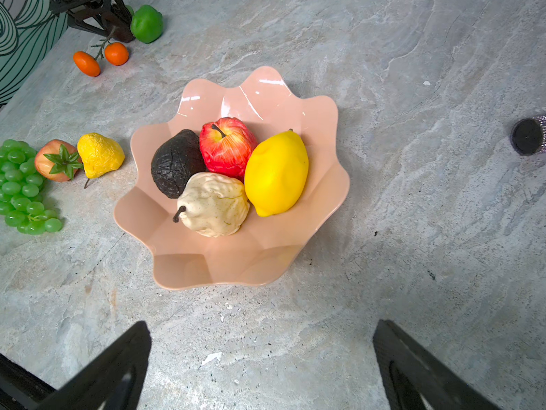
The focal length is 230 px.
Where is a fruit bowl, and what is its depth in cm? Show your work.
Position in the image: (250, 257)
Endpoints: (118, 201), (338, 162)
Apparent span = √((338 − 118)² + (201 − 162)²) = 223 px
True span ≈ 23.6 cm
Depth = focal length × true span ÷ apparent span = 230 × 23.6 ÷ 223 = 24.3 cm
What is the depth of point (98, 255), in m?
0.306
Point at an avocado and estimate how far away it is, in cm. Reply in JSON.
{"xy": [178, 161], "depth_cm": 24.4}
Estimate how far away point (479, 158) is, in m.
0.255
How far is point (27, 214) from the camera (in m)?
0.330
